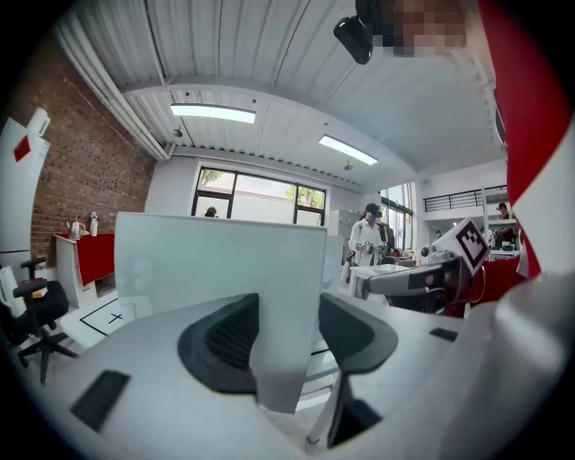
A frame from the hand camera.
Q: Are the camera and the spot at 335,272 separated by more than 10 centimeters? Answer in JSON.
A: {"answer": true}
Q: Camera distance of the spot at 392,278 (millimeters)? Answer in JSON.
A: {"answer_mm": 148}
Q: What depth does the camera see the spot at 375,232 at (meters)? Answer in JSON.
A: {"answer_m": 1.553}
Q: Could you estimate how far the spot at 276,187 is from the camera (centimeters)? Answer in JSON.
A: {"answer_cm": 344.7}
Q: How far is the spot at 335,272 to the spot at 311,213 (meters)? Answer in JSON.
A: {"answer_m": 3.640}
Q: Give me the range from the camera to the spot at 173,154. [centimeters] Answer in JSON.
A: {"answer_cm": 230.2}
